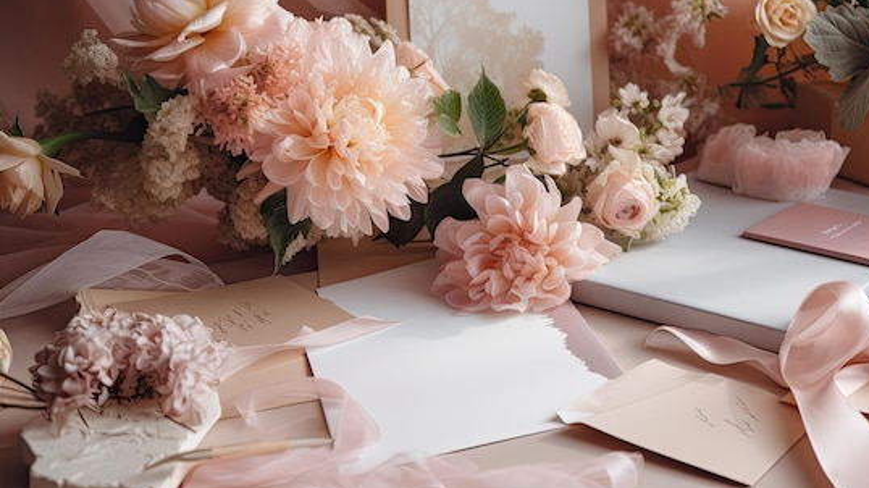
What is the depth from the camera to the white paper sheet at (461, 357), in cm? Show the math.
Edge pixels: (307, 355), (615, 374)
True span across the view ≈ 22.6 cm
Span in pixels = √((615 - 307)² + (374 - 355)²) = 309 px
Focal length ≈ 1080 px
Depth = focal length · true span / span in pixels = 1080 · 22.6 / 309 = 79.0 cm
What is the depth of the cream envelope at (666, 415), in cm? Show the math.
Edge pixels: (559, 412), (803, 434)
True span across the view ≈ 16.3 cm
Span in pixels = √((803 - 559)² + (434 - 412)²) = 245 px
Depth = focal length · true span / span in pixels = 1080 · 16.3 / 245 = 71.9 cm
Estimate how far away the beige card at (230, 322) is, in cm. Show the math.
Edge pixels: (83, 309), (343, 310)
True span across the view ≈ 21.3 cm
Span in pixels = √((343 - 83)² + (310 - 309)²) = 260 px
Depth = focal length · true span / span in pixels = 1080 · 21.3 / 260 = 88.5 cm
